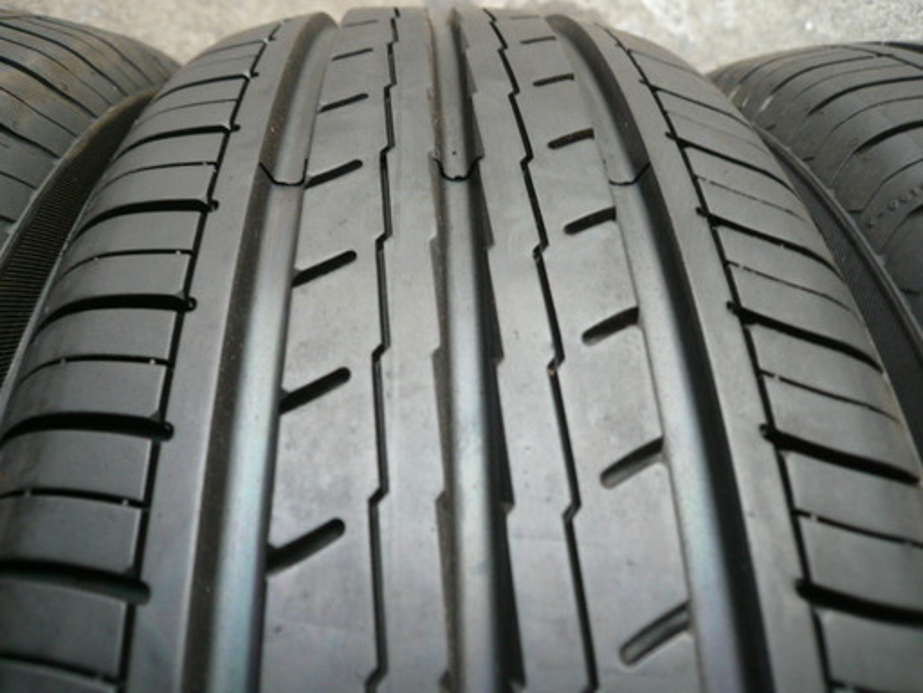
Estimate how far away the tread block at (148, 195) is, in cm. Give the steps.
Endpoints: (90, 202), (212, 182)
Physical size ~ 2.7 cm
Apparent size = sqrt((212 - 90)**2 + (202 - 182)**2) = 124 px
Focal length ~ 750 px
Depth = focal length * physical size / apparent size = 750 * 2.7 / 124 = 16.3 cm
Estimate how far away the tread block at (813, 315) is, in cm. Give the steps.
Endpoints: (730, 265), (878, 364)
Physical size ~ 3.6 cm
Apparent size = sqrt((878 - 730)**2 + (364 - 265)**2) = 178 px
Depth = focal length * physical size / apparent size = 750 * 3.6 / 178 = 15.2 cm
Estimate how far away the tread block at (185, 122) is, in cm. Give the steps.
Endpoints: (128, 134), (233, 113)
Physical size ~ 2.6 cm
Apparent size = sqrt((233 - 128)**2 + (134 - 113)**2) = 107 px
Depth = focal length * physical size / apparent size = 750 * 2.6 / 107 = 18.2 cm
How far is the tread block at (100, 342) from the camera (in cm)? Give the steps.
Endpoints: (30, 346), (174, 332)
Physical size ~ 2.7 cm
Apparent size = sqrt((174 - 30)**2 + (346 - 332)**2) = 145 px
Depth = focal length * physical size / apparent size = 750 * 2.7 / 145 = 14.0 cm
